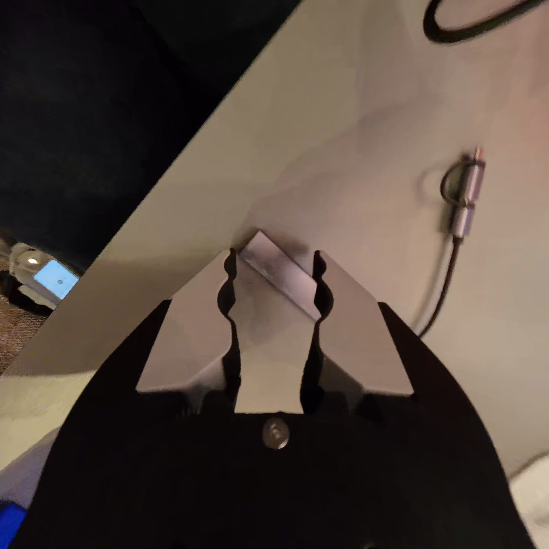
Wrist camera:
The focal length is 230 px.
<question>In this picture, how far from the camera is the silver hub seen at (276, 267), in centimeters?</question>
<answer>~16 centimeters</answer>
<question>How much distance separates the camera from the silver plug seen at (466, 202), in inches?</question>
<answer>~6 inches</answer>
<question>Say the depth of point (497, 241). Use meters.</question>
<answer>~0.18 meters</answer>
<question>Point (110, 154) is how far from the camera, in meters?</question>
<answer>~0.18 meters</answer>
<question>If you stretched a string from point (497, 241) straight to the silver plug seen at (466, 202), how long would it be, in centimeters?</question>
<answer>~5 centimeters</answer>
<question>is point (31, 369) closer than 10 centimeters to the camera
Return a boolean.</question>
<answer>False</answer>
